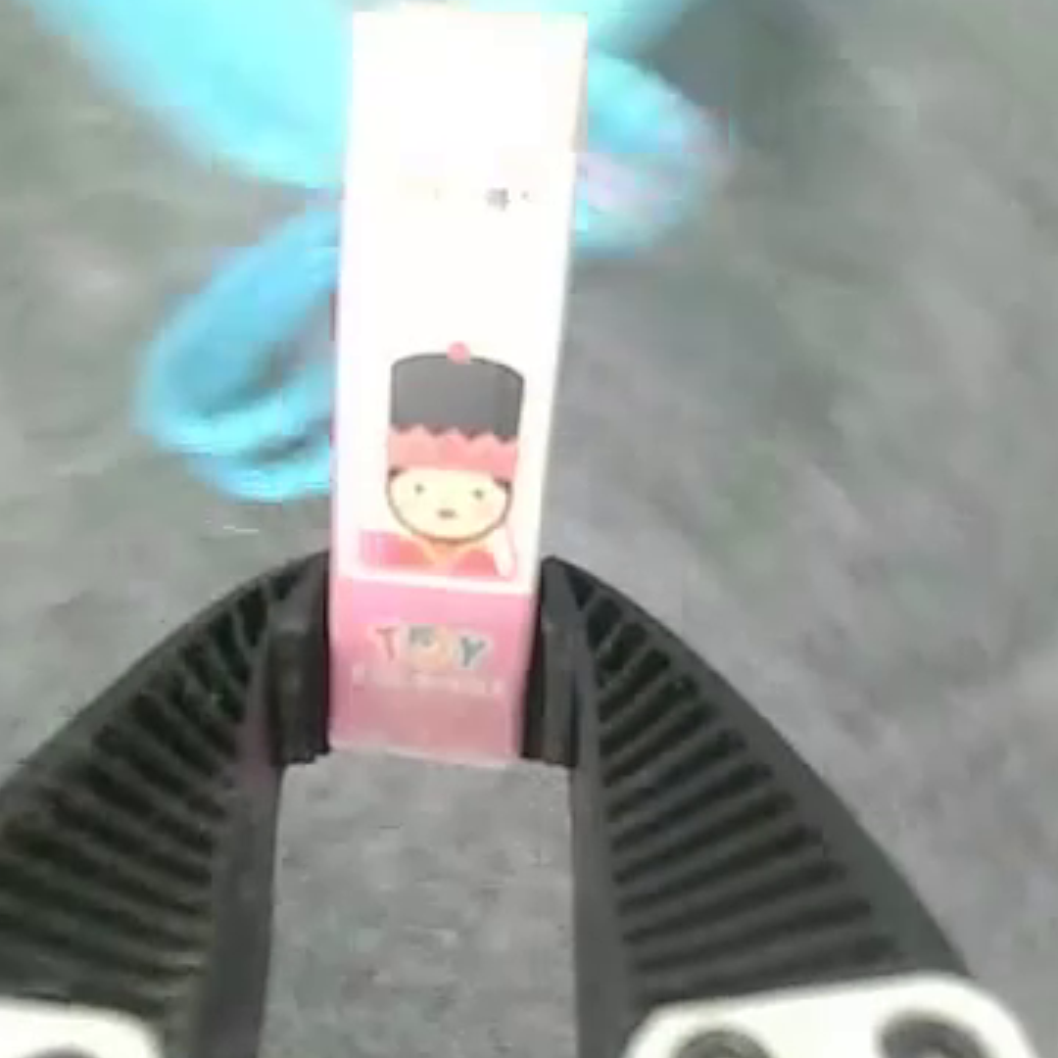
> Planning a pinch grasp on the small pink-and-white eraser: how wide is it? [centimetres]
1.9 centimetres
> How far from the camera would you say the small pink-and-white eraser is?
[1] 11.0 centimetres
[2] 40.9 centimetres
[3] 21.2 centimetres
[4] 5.7 centimetres
[1]
> longest dimension the small pink-and-white eraser
[1] 6.7 centimetres
[2] 4.0 centimetres
[3] 2.5 centimetres
[4] 1.5 centimetres
[1]
